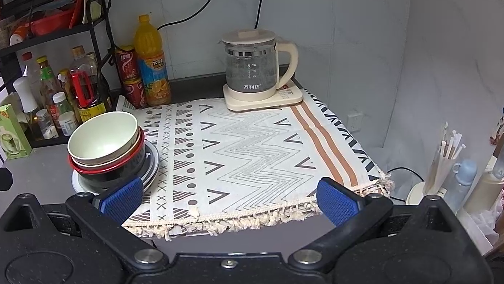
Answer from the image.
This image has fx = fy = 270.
To pick up the orange juice bottle, how wide is it across?

7.7 centimetres

From this vantage point, how far off is the orange juice bottle?

71.1 centimetres

